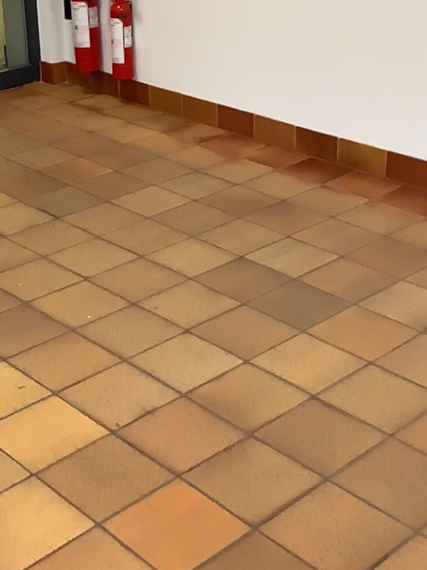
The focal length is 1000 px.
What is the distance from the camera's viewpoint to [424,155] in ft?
13.6

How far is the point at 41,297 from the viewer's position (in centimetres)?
325

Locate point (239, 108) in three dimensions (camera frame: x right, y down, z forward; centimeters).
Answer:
(13, -85, 480)

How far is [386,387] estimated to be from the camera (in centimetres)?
281

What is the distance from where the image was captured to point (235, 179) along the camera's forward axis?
422cm

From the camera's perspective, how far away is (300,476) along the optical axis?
2.46m

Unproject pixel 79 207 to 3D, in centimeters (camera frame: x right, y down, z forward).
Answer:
(-53, -31, 395)

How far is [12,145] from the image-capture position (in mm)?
4574

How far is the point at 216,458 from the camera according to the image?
2.52 metres

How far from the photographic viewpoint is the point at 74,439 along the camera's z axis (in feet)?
8.45

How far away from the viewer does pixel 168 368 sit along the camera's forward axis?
2880 mm

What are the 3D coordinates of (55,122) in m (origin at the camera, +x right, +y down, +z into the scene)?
(-0.78, -0.80, 4.88)
